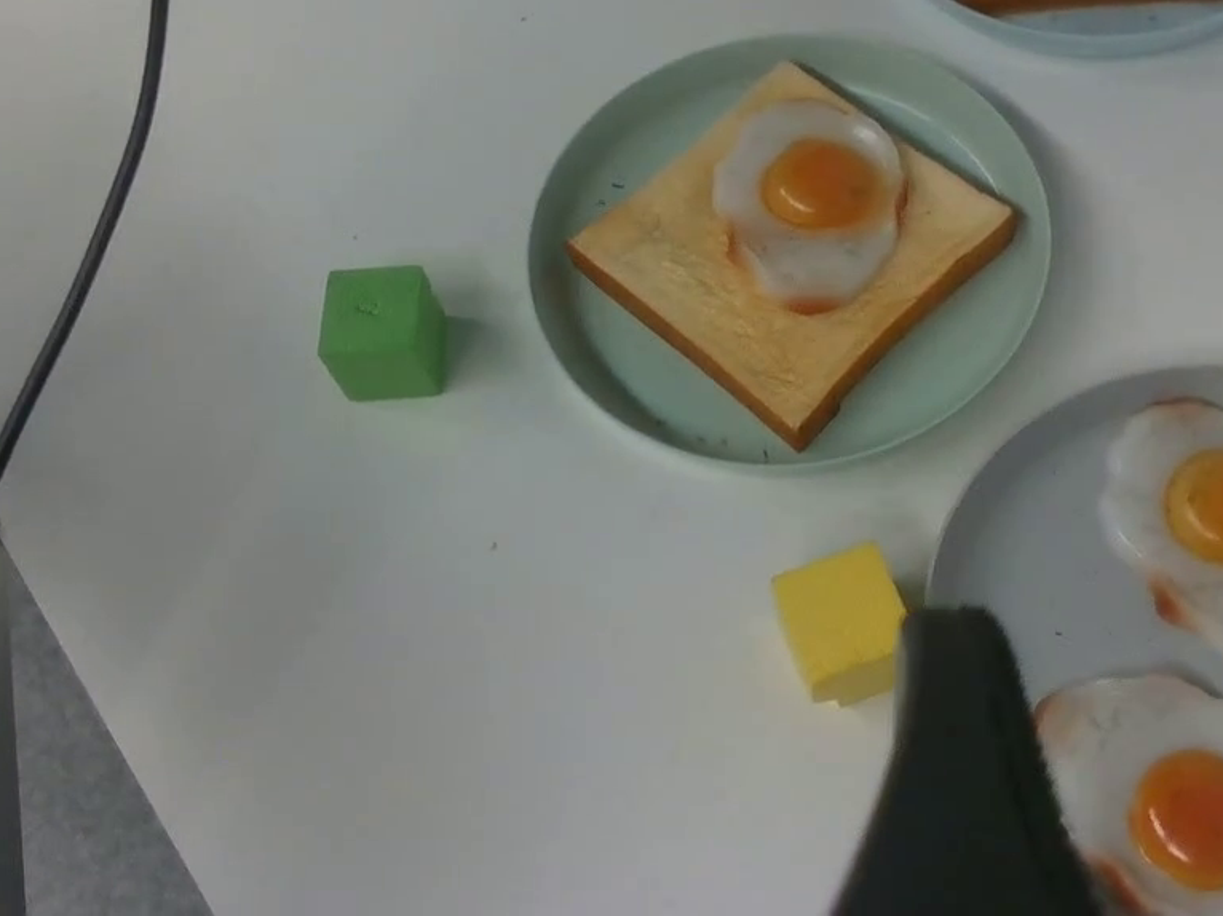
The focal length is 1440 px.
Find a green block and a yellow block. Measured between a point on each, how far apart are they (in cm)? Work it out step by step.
Green block: at (382, 311), depth ≈ 50.5 cm
Yellow block: at (835, 594), depth ≈ 43.4 cm
Offset in the image plane ≈ 17.5 cm
Depth offset = 50.5 − 43.4 = 7.1 cm
Distance = √(offset in the image plane² + depth offset²) = √(17.5² + 7.1²) = 18.9 cm
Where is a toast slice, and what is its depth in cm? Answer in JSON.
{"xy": [786, 359], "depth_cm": 49.5}
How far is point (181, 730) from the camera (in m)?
0.47
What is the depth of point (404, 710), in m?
0.47
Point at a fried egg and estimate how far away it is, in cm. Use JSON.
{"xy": [1219, 511], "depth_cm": 45.6}
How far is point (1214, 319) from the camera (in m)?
0.50
